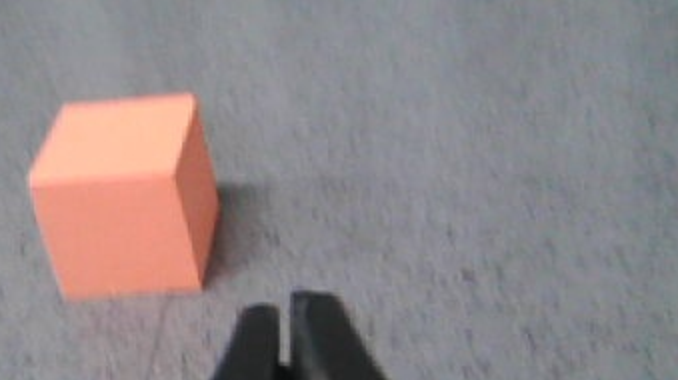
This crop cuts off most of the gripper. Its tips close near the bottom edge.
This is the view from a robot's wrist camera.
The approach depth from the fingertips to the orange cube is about 25.4 cm.
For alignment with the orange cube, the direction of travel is left.
